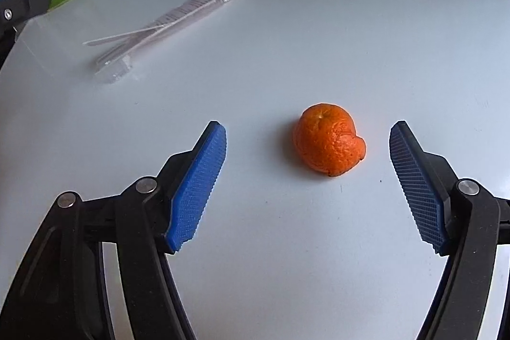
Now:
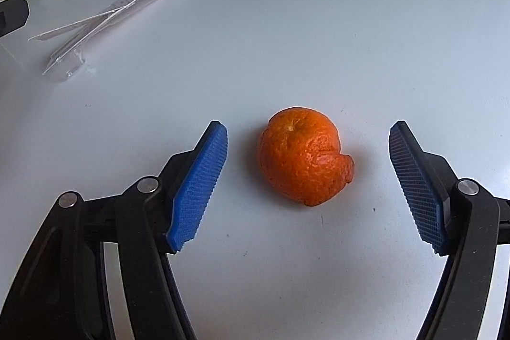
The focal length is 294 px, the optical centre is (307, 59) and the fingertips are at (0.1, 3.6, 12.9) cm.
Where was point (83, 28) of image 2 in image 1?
[129, 39]
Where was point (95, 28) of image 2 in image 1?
[144, 39]
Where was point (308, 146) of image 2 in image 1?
[334, 127]
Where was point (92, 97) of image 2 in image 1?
[142, 97]
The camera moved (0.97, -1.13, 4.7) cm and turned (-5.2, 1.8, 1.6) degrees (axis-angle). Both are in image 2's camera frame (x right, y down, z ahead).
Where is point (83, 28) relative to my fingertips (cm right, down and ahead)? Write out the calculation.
Same point in image 1: (129, 39)
Lens distortion: too large to triangulate
Depth by eye: about 21.9 cm
Right of the camera: about -21.3 cm
Down from the camera: about -2.9 cm
From the fingertips = (right, down, depth) - fingertips = (-21.3, -2.9, 21.9) - (0.1, 3.6, 12.9) = (-21.4, -6.5, 9.0) cm
If I closed now, would that point be between the fingertips? no
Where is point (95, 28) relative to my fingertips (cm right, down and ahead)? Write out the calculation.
Same point in image 1: (144, 39)
Lens distortion: too large to triangulate
Depth by eye: about 20.4 cm
Right of the camera: about -18.3 cm
Down from the camera: about -2.7 cm
From the fingertips = (right, down, depth) - fingertips = (-18.3, -2.7, 20.4) - (0.1, 3.6, 12.9) = (-18.4, -6.3, 7.5) cm
If I closed now, would that point be between the fingertips? no
